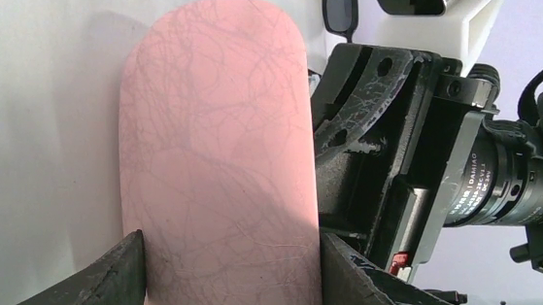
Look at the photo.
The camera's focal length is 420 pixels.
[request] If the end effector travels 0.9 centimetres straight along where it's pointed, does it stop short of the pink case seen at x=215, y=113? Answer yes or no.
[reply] Yes
